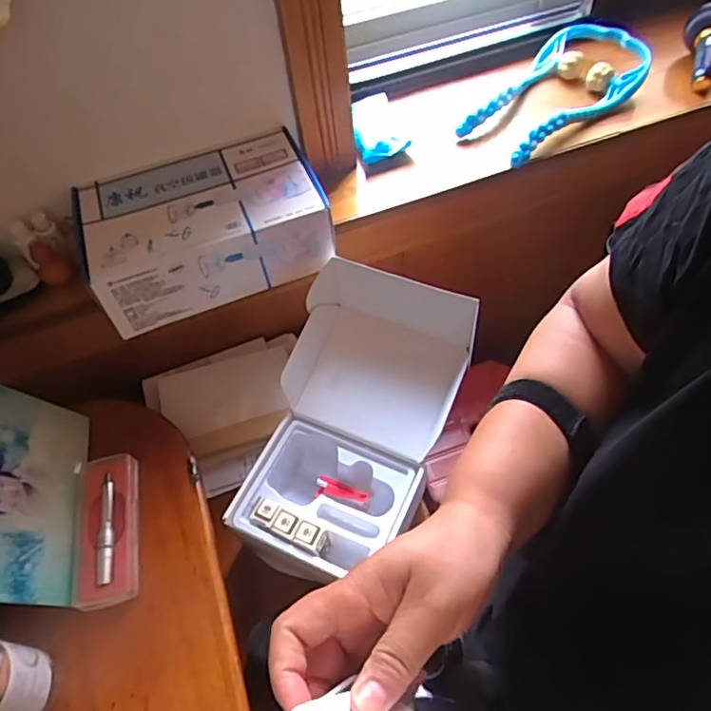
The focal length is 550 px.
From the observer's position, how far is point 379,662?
0.838 ft

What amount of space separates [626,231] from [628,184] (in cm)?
84.2

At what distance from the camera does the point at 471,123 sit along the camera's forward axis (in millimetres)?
946

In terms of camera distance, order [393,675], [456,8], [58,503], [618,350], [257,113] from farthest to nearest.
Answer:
[456,8] > [257,113] > [58,503] > [618,350] > [393,675]

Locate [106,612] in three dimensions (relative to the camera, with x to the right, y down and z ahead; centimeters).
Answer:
(-27.8, 28.7, 61.0)

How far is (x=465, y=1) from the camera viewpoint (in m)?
1.258

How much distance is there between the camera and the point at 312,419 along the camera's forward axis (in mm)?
759

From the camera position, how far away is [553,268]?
3.818ft

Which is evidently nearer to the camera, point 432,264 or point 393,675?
point 393,675

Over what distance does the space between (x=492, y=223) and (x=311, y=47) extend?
0.440m

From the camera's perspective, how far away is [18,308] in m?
0.768

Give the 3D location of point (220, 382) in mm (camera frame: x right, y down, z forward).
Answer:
(-213, 43, 866)

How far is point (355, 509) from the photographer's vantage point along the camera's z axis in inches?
27.85

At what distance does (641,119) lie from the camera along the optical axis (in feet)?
3.232

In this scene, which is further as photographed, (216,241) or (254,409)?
(254,409)

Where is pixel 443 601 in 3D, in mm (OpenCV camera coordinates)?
(43, 119, 265)

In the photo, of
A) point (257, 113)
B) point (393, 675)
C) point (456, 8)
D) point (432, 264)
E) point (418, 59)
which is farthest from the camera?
point (456, 8)

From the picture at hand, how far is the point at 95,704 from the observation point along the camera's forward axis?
0.572 metres

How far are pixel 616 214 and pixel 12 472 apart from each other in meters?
1.129

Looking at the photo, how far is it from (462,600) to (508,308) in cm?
99.6

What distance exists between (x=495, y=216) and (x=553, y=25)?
0.565 m

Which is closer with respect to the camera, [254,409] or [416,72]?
[254,409]

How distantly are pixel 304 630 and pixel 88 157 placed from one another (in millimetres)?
863
